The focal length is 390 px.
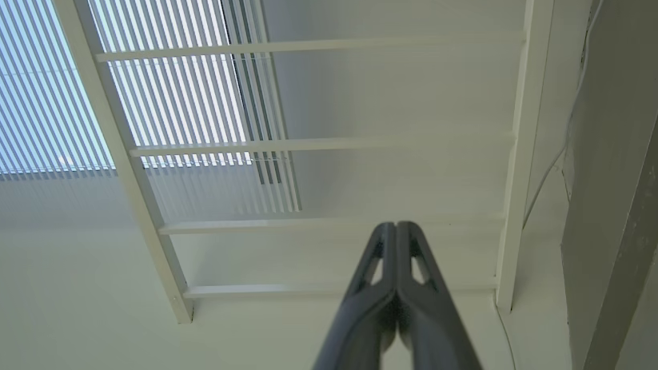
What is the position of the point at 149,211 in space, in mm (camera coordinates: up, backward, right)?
(-64, -976, -419)

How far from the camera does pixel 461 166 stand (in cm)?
103.3

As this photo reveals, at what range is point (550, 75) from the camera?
0.877 m

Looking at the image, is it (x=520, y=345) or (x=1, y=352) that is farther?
(x=1, y=352)

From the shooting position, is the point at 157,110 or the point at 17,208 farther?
the point at 17,208

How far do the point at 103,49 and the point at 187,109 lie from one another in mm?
195

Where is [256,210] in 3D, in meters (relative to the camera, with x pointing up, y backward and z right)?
(-0.076, -1.169, -0.207)

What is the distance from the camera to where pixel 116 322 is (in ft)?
3.743

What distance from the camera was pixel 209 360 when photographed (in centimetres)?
105.0

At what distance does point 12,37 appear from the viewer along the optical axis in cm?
110.8

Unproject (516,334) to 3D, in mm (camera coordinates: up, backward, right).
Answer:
(-383, -923, 478)

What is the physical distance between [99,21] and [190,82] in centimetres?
20.5

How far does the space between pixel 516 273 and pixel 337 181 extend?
1.789 feet

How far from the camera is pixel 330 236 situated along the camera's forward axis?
3.588ft

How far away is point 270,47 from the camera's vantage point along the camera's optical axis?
0.778 meters

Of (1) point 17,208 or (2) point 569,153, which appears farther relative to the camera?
(1) point 17,208

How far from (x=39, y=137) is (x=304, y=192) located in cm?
80.6

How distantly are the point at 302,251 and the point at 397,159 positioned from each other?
366 millimetres

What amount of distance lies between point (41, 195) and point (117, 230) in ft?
0.932

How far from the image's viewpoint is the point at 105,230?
124.8cm

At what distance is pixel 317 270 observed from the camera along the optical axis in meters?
1.069
